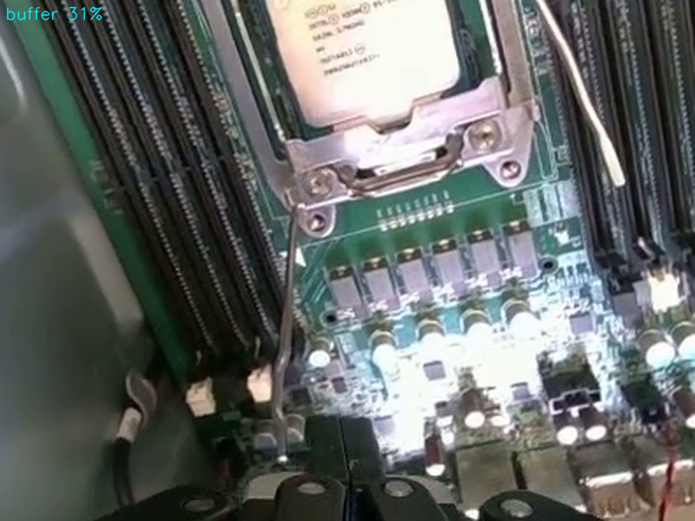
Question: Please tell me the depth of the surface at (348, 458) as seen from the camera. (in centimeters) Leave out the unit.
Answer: 13.0

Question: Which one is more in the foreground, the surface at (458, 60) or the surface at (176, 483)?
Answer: surface at (458, 60)

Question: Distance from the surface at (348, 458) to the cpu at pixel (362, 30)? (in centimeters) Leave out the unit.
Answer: 10.6

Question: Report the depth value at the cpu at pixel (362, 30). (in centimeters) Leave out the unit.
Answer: 17.5

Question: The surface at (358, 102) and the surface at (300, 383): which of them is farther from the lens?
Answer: surface at (300, 383)

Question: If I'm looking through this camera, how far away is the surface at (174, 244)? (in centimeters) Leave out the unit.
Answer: 20.9

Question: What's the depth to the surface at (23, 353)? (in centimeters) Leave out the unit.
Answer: 16.3

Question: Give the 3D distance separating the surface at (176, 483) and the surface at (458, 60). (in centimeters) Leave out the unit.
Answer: 15.3

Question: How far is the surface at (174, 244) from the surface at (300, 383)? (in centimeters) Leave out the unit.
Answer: 6.3

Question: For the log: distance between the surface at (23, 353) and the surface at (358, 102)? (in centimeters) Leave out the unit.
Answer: 10.6

